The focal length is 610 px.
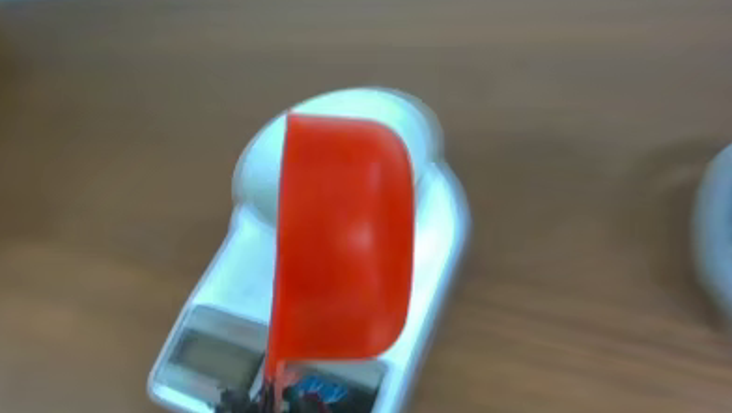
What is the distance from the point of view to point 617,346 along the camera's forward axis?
1.131 ft

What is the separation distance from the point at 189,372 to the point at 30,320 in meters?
0.17

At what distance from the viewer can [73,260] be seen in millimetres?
480

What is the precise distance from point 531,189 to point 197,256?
0.25 m

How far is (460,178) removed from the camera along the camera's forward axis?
44.7cm

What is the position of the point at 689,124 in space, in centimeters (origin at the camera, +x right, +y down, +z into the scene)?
(21.3, -5.5, 43.4)

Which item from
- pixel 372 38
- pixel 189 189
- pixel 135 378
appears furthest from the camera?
pixel 372 38

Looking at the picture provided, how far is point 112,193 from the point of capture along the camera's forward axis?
0.53 metres

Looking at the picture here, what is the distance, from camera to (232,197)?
0.49m

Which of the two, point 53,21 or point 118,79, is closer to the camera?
point 118,79

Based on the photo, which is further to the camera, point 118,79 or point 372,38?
point 118,79

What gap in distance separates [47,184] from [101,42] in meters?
0.25

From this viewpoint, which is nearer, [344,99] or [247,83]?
[344,99]

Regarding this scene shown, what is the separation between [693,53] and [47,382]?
526mm

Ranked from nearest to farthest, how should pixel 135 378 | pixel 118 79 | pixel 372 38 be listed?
pixel 135 378 → pixel 372 38 → pixel 118 79

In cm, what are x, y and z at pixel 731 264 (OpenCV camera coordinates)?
(15.5, 2.5, 28.2)

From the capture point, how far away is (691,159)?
0.41m

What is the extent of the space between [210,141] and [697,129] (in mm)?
376

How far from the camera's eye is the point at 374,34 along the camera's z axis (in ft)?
1.93

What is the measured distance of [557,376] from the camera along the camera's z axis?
1.117 ft

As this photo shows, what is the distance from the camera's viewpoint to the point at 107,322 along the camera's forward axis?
1.411 ft

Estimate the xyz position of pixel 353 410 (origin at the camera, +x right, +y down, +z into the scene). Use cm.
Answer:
(-0.7, 11.0, 33.0)

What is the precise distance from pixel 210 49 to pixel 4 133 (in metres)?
0.26
